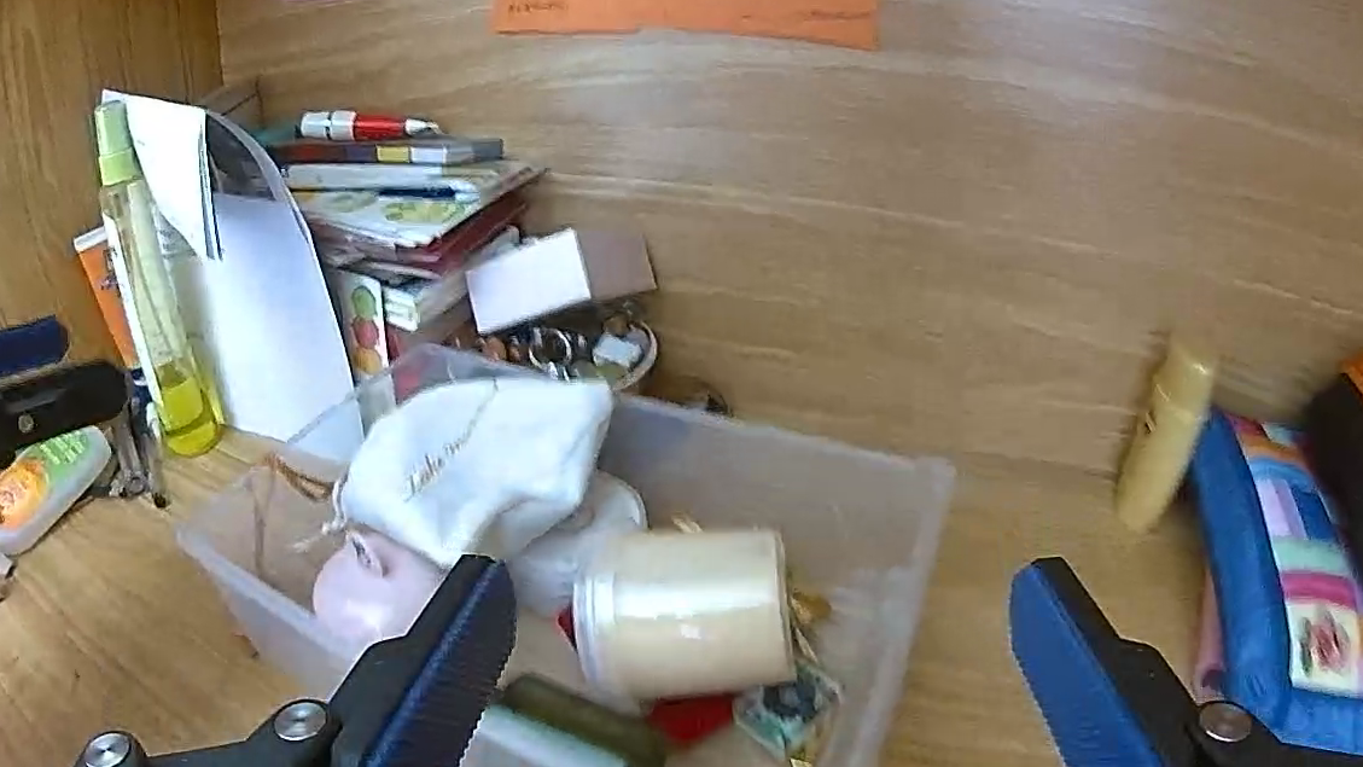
**Does nudging the yellow spray bottle at [149, 288] on its right side, as the camera sees it, move it closer or farther, relative to the cream tube at [1169, 445]?
1: farther
2: closer**
1

**With the gripper at the image centre, which of its sides is more likely to bump the cream tube at [1169, 445], left or right?
1: left
2: right**
2

**Treating the picture as a map oriented with south at the top, which is further south: the yellow spray bottle at [149, 288] or the white cloth pouch at [482, 468]?
1: the white cloth pouch
2: the yellow spray bottle**
2

**Would the left-right distance between the cream jar at [685, 605] and the yellow spray bottle at [149, 288] start shrinking if the cream jar at [685, 605] rolled toward the left of the picture?
1: yes
2: no**
1

**Turning the picture 90 degrees anticlockwise into portrait, which half would hold the blue pouch at [1303, 588], the bottom or top?
1: top
2: bottom**
1

